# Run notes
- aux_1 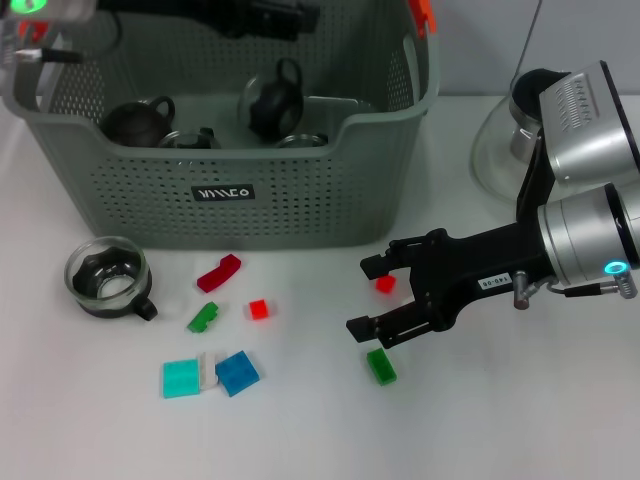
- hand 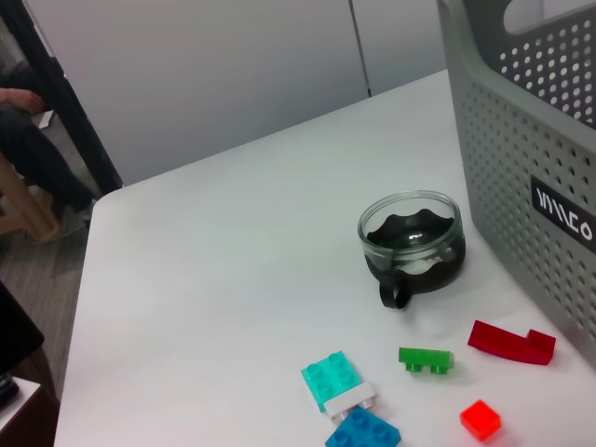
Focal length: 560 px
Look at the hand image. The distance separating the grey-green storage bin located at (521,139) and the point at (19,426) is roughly 702 mm.
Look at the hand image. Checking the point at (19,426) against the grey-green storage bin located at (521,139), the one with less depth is the grey-green storage bin located at (521,139).
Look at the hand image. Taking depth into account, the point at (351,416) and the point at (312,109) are 577 mm apart.
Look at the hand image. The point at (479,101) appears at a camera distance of 343 mm.
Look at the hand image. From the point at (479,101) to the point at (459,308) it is 143 mm.
